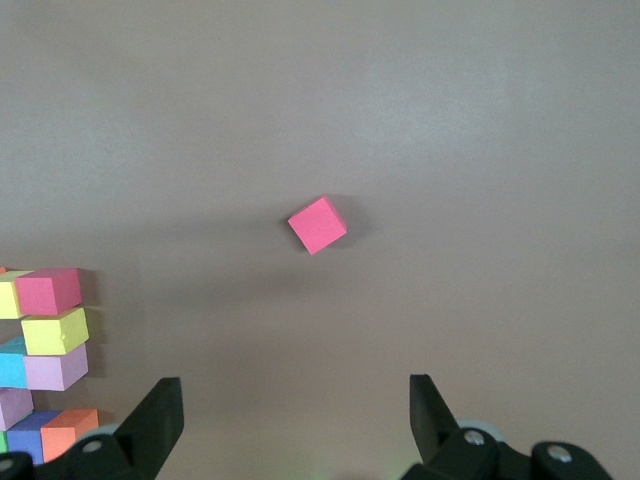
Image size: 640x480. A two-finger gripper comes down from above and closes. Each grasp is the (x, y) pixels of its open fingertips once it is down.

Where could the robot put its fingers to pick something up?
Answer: [[296, 237], [342, 207]]

